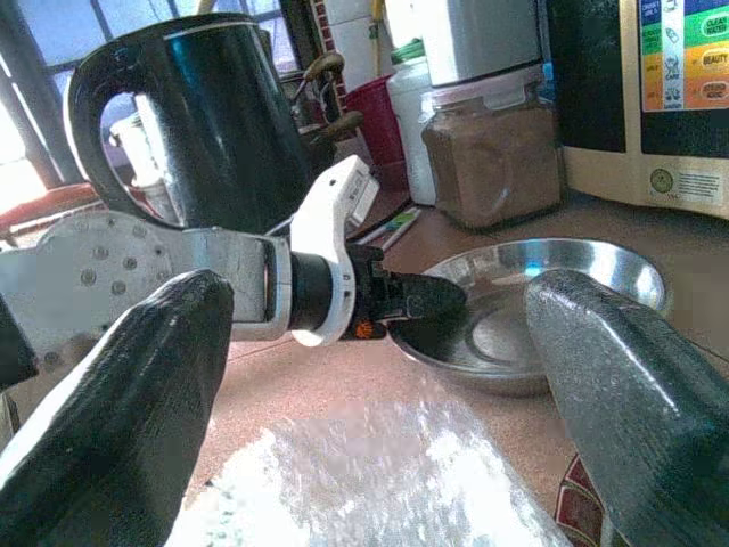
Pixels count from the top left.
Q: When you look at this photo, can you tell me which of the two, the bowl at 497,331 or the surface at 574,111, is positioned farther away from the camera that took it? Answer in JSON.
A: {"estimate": "surface at 574,111"}
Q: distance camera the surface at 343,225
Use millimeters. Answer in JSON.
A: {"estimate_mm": 279}
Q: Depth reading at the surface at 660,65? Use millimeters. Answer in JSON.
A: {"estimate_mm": 318}
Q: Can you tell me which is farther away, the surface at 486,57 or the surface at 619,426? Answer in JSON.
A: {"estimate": "surface at 486,57"}
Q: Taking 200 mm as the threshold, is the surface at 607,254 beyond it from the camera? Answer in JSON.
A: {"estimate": true}
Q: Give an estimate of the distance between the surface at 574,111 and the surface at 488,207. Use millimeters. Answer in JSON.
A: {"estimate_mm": 116}
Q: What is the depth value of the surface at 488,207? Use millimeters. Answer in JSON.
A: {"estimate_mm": 448}
